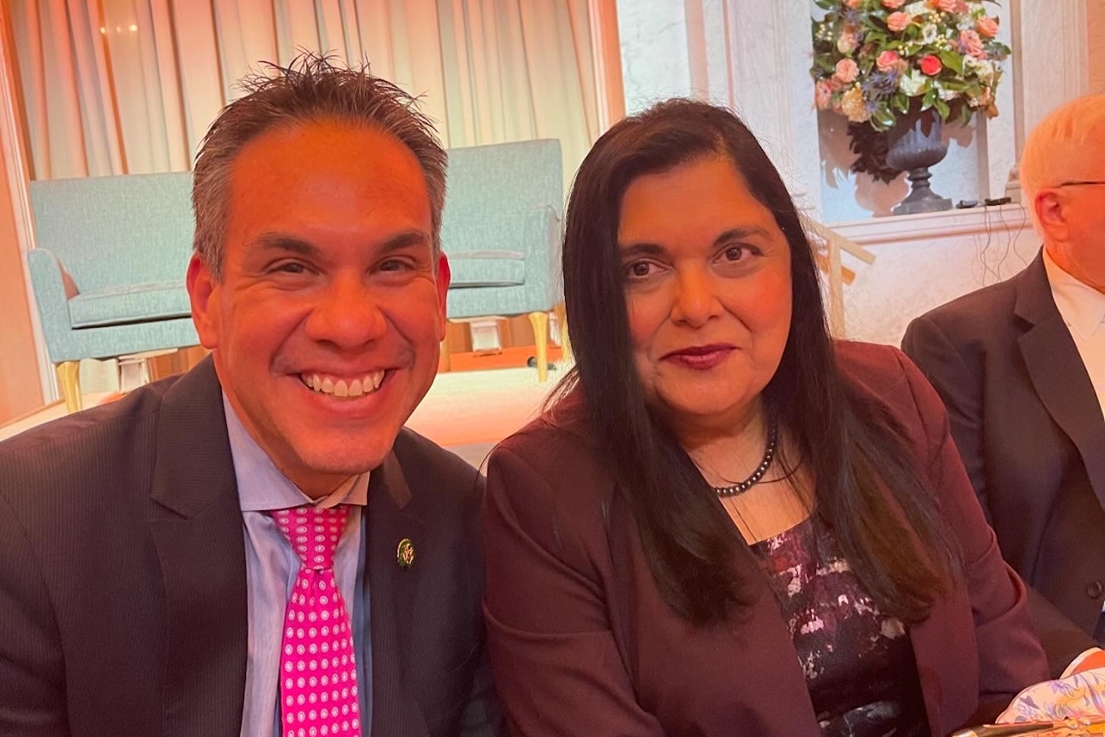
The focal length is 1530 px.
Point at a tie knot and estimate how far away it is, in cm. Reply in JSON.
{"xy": [313, 533], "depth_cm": 132.4}
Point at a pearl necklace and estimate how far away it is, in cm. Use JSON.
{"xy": [758, 469], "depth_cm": 137.8}
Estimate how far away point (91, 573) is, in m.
1.274
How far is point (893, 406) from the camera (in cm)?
140.5
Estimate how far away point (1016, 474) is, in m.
1.576
